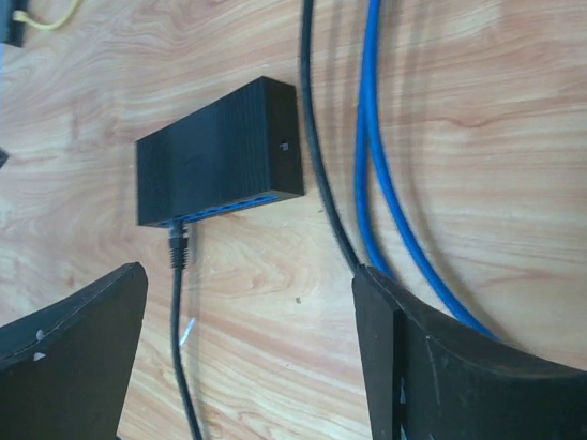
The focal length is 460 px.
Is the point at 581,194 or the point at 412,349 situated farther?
the point at 581,194

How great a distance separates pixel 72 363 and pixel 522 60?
0.195 meters

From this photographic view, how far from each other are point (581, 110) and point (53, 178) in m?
0.518

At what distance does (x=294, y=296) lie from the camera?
0.264 m

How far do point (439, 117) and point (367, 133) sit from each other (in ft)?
0.107

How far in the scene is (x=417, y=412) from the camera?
8.5 centimetres

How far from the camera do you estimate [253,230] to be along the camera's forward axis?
0.951 ft

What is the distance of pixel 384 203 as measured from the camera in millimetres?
230

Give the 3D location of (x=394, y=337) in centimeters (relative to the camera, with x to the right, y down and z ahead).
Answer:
(2.1, 2.5, 9.8)

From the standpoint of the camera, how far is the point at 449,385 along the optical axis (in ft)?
0.230

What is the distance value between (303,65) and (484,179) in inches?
4.08

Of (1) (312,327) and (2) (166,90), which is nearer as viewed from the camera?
(1) (312,327)

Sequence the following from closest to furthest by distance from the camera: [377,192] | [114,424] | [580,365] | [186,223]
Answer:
[114,424], [580,365], [377,192], [186,223]

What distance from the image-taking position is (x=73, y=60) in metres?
0.499

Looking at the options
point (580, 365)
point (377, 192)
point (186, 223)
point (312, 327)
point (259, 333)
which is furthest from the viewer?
point (186, 223)

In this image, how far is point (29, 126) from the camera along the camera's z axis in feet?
1.926

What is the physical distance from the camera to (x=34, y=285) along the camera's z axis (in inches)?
21.38

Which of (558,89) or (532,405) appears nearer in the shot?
(532,405)

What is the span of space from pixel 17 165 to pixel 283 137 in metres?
0.519

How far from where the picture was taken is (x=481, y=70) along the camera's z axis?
202mm

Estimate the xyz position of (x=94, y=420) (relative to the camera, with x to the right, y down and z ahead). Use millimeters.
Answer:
(-46, 47, 103)

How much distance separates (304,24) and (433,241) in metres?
0.127

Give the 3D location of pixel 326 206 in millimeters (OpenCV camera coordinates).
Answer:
(16, -7, 236)
